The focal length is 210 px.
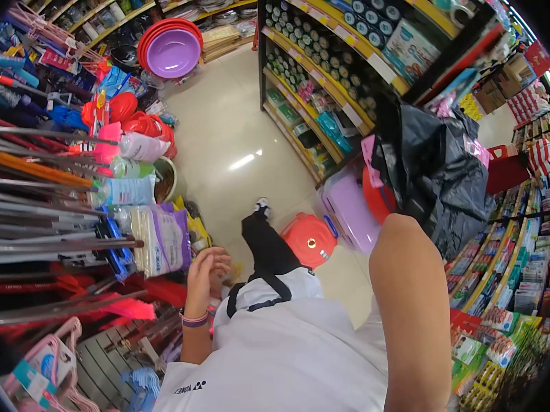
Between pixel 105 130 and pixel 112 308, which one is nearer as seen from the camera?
pixel 112 308

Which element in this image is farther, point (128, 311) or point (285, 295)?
point (128, 311)

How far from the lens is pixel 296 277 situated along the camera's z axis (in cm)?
57.7

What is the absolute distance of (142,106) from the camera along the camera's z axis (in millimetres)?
1397

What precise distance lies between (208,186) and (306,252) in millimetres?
875

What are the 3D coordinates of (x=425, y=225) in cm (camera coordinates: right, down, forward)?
(41.1, 5.2, 46.8)

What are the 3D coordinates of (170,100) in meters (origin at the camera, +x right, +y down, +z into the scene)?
(-1.029, -1.062, 1.728)

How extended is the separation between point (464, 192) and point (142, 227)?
1215 millimetres

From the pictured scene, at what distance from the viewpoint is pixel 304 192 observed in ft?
5.371

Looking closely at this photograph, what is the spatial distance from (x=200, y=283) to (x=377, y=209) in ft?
2.260

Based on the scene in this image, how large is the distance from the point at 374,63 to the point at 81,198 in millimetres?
1394

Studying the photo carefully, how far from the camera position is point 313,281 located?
1.904ft

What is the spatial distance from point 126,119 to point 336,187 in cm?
134.9

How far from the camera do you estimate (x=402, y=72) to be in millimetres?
396

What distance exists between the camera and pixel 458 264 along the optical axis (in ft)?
4.515

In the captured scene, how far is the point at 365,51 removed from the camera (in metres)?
0.444

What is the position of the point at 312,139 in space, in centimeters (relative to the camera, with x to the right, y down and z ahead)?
(25.0, -44.5, 134.4)

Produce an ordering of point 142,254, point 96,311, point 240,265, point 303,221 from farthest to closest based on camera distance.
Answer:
point 240,265
point 303,221
point 142,254
point 96,311

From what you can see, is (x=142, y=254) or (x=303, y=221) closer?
(x=142, y=254)

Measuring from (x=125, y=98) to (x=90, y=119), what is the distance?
383 mm

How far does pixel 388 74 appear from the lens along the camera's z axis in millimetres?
436

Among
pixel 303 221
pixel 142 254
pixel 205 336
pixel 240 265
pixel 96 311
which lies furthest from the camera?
pixel 240 265

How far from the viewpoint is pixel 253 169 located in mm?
1631
